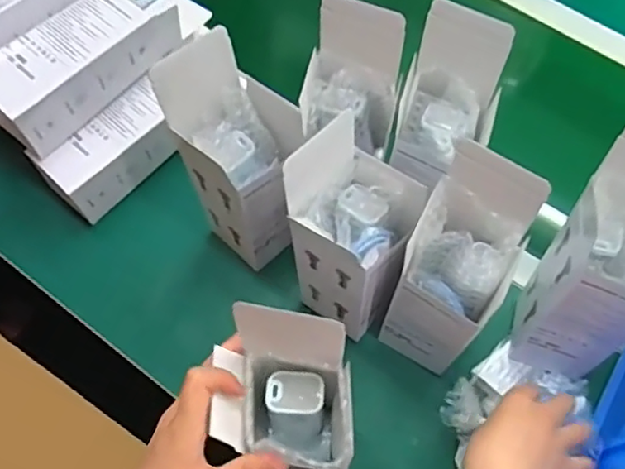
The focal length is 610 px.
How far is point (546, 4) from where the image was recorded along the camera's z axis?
2.654 ft

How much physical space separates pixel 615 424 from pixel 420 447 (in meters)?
0.178

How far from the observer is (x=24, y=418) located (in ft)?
2.160

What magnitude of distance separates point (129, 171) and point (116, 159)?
30 mm

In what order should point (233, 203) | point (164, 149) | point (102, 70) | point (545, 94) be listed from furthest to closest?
point (545, 94)
point (164, 149)
point (102, 70)
point (233, 203)

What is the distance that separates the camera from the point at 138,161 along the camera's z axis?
2.108 ft

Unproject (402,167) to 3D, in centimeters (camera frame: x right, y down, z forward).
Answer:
(7.9, -5.8, 53.0)

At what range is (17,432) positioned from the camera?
0.650m

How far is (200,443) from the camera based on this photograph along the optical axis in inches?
14.84

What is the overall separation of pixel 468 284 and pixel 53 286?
461 mm

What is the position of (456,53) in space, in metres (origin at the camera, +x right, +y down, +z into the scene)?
(0.117, -0.146, 0.491)

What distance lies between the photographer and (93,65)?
0.582 meters

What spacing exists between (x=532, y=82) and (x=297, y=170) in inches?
26.38

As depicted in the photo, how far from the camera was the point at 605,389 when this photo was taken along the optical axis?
0.565 meters

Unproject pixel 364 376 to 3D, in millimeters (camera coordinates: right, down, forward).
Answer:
(52, 140, 588)

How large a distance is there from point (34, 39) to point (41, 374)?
0.351 metres

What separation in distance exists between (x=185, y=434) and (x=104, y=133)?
360mm

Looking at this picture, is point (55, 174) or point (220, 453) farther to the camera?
point (55, 174)

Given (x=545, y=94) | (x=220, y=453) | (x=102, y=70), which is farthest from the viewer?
(x=545, y=94)

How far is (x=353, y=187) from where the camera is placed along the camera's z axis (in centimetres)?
49.6

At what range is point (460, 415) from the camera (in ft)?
1.684

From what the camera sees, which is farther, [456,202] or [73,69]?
[73,69]

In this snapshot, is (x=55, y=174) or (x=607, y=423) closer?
(x=607, y=423)
